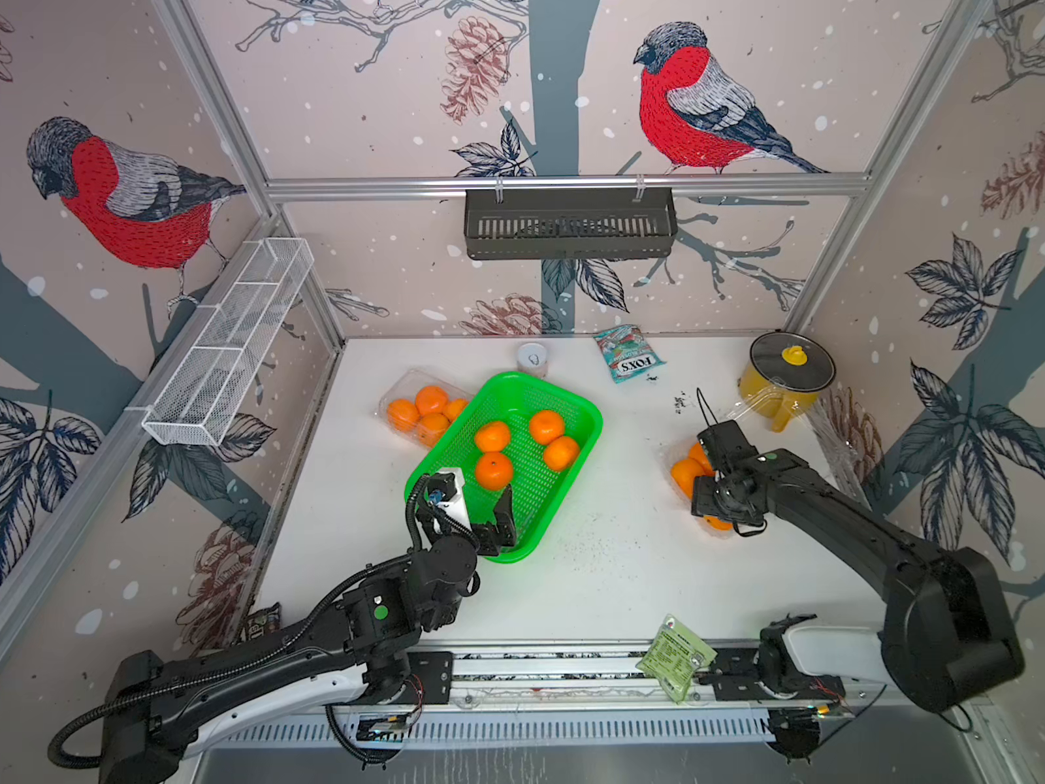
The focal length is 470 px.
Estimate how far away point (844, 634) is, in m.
0.548
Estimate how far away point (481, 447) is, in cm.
97.4
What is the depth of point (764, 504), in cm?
61.1
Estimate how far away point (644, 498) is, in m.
0.948
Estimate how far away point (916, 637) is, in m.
0.418
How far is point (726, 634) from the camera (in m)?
0.790
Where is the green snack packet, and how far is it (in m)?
(673, 660), 0.754 m
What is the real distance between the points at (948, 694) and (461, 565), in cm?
46.5
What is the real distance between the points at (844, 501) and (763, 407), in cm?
45.8
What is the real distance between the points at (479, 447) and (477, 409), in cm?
8.0
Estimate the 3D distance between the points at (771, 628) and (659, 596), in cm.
19.7
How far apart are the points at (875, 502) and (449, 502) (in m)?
0.888
